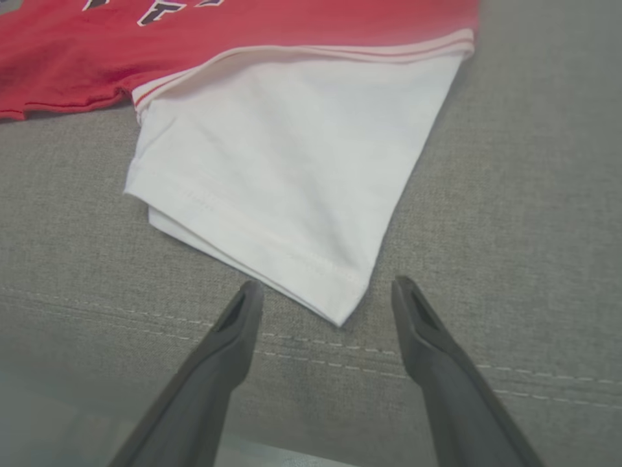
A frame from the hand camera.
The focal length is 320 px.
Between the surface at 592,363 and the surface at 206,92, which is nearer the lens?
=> surface at 592,363
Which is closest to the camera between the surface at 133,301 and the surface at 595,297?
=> surface at 595,297
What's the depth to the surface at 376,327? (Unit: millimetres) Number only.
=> 105
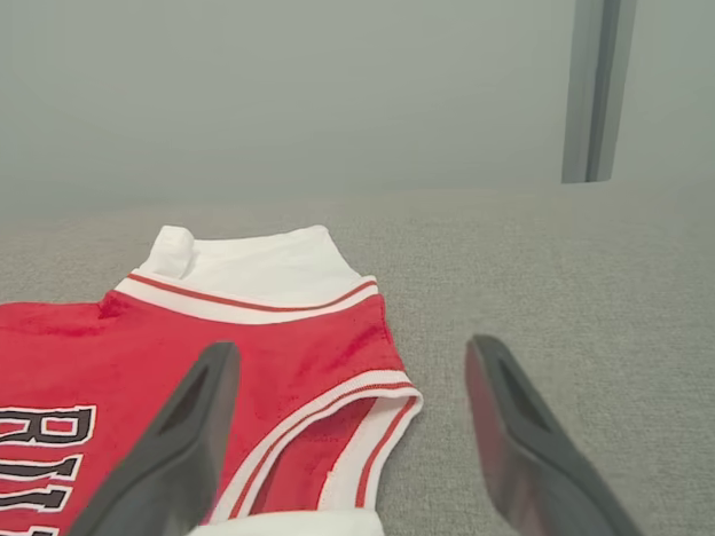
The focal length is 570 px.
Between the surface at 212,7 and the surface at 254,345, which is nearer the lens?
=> surface at 254,345
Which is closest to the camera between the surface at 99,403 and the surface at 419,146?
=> surface at 99,403
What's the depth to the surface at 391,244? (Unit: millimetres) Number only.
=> 383
